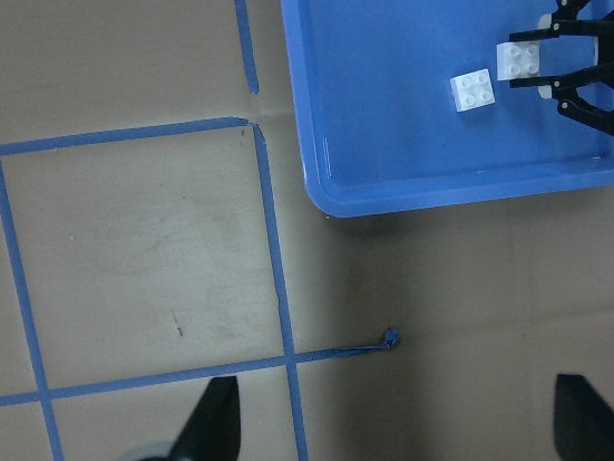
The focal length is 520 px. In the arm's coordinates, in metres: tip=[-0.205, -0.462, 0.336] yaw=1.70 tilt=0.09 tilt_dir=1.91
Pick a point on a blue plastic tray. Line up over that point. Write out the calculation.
Blue plastic tray: at (395, 9)
Spot straight below the gripper: (342, 221)
Error right in the picture: about 0.052 m
Error up in the picture: about 0.200 m
Picture right, in the arm's axes = (cos(yaw), sin(yaw)) = (cos(1.70), sin(1.70)) = (-0.129, 0.992)
Picture up, in the arm's axes = (-sin(yaw), cos(yaw)) = (-0.992, -0.129)
Move = error right * picture right + error up * picture up = 0.052 * (-0.129, 0.992) + 0.200 * (-0.992, -0.129) = (-0.205, 0.026) m
Goal = tip + move = (-0.205, -0.462) + (-0.205, 0.026) = (-0.410, -0.436) m
Distance to move = sqrt((-0.205)^2 + 0.026^2) = 0.207 m
Lined up to begin with (within 0.02 m)? 0.207 >= 0.02, so no
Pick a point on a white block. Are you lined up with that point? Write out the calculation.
White block: at (471, 87)
Spot straight below the gripper: (342, 221)
Error right in the picture: about 0.121 m
Error up in the picture: about 0.125 m
Picture right, in the arm's axes = (cos(yaw), sin(yaw)) = (cos(1.70), sin(1.70)) = (-0.129, 0.992)
Picture up, in the arm's axes = (-sin(yaw), cos(yaw)) = (-0.992, -0.129)
Move = error right * picture right + error up * picture up = 0.121 * (-0.129, 0.992) + 0.125 * (-0.992, -0.129) = (-0.140, 0.104) m
Goal = tip + move = (-0.205, -0.462) + (-0.140, 0.104) = (-0.345, -0.358) m
Distance to move = sqrt((-0.140)^2 + 0.104^2) = 0.174 m
Lined up (within 0.02 m)? 0.174 >= 0.02, so no
